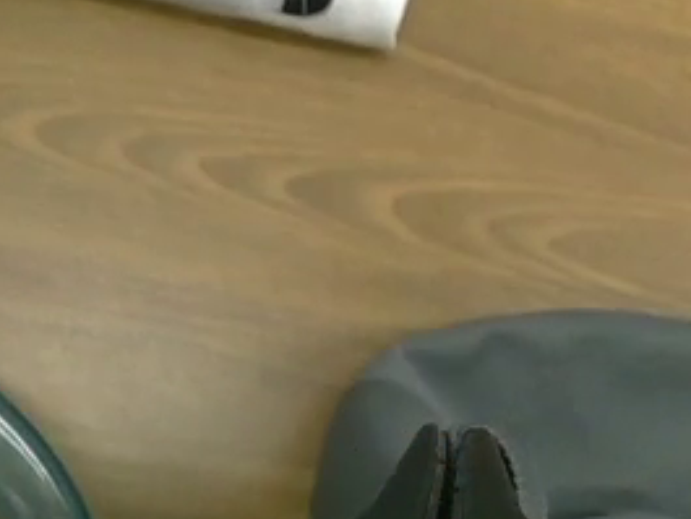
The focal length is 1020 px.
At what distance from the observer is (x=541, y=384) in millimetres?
314

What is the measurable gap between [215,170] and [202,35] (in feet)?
0.148

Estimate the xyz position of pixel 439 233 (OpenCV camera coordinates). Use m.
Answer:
(0.032, -0.009, 0.348)

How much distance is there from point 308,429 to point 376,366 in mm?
32

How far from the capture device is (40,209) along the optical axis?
0.326m

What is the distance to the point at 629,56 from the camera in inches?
14.70

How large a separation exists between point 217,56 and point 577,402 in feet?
0.530

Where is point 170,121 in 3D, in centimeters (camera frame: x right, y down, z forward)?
(-5.4, -4.3, 33.9)

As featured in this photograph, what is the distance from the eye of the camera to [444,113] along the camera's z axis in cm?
35.6

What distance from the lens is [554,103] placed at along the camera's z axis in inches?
14.34

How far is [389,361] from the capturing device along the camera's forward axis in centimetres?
31.4

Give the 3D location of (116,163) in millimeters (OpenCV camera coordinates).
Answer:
(-70, -29, 333)

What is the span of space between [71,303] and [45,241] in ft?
0.067

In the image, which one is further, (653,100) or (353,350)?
(653,100)

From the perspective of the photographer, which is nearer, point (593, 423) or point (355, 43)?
point (593, 423)

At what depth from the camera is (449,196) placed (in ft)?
1.150

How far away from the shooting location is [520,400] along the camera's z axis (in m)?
0.314

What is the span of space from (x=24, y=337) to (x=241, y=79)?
10.6 cm

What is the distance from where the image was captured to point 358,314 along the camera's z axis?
33.7 cm

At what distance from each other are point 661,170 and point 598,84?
3.9 centimetres
